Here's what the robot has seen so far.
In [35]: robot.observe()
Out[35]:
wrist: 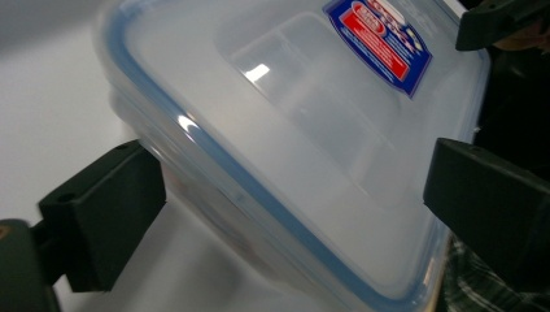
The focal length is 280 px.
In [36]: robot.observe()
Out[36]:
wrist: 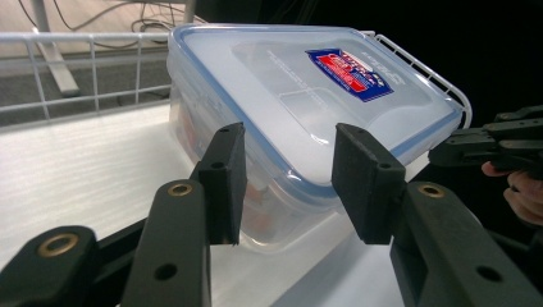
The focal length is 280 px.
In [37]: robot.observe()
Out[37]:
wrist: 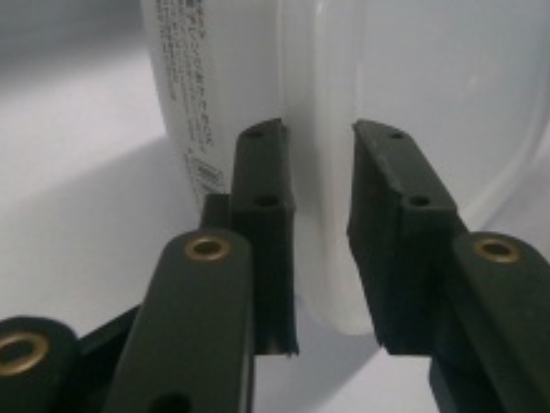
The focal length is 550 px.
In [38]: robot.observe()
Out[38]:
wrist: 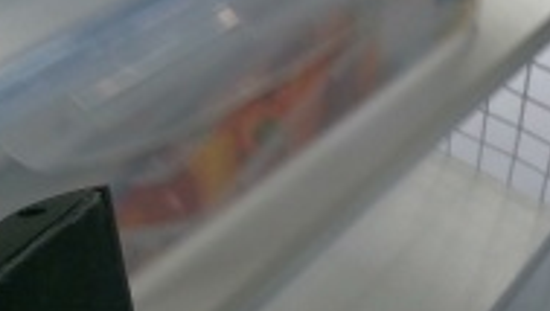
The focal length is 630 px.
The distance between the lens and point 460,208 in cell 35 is 77 millimeters.
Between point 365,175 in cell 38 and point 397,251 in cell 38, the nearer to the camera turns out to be point 365,175 in cell 38.
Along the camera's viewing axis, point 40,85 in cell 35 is 123 millimeters out.
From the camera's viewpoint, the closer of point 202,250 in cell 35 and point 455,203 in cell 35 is point 455,203 in cell 35.
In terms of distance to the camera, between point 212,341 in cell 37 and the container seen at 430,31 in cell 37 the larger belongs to the container seen at 430,31 in cell 37.
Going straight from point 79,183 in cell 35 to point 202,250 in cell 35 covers 72 millimeters.
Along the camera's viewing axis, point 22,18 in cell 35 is 131 millimeters out.
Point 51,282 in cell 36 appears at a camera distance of 51 millimeters.
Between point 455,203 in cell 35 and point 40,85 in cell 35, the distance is 167 millimeters.
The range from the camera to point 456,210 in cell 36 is 69 millimeters.
